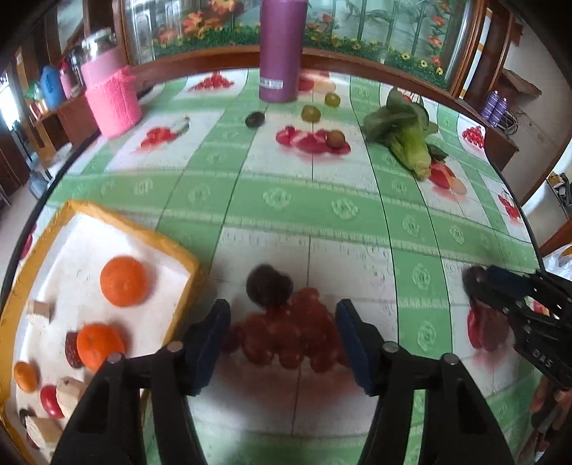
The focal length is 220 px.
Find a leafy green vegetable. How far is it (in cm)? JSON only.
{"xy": [404, 132], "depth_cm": 20.4}
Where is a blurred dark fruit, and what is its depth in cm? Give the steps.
Pixel: (269, 286)
Edge pixels: (247, 276), (288, 299)
Span in pixels = √((288 − 247)² + (299 − 276)²) = 47 px
Physical span ≈ 2.7 cm
Depth = focal length × physical span / span in pixels = 220 × 2.7 / 47 = 12.6 cm
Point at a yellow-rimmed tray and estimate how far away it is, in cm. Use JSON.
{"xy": [172, 247], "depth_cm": 10.7}
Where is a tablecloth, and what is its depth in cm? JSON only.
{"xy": [322, 207], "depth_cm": 18.0}
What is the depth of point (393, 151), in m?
0.232
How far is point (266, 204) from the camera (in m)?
0.178
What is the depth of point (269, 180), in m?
0.192
